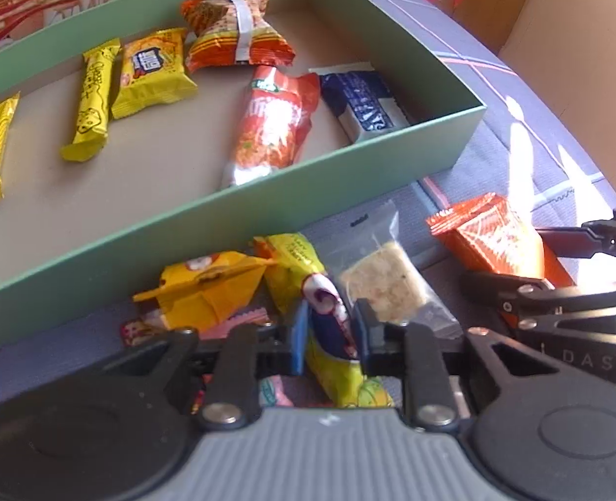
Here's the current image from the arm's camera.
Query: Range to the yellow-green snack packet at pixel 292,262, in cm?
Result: 16.3
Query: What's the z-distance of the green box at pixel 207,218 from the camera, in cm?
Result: 15.6
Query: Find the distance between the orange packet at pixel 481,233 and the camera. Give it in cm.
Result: 18.3
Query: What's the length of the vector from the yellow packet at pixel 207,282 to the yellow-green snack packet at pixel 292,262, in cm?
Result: 4.0
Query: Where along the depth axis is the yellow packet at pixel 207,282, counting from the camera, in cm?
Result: 14.5
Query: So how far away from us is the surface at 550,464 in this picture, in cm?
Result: 4.1
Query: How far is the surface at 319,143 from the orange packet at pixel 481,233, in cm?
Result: 11.8
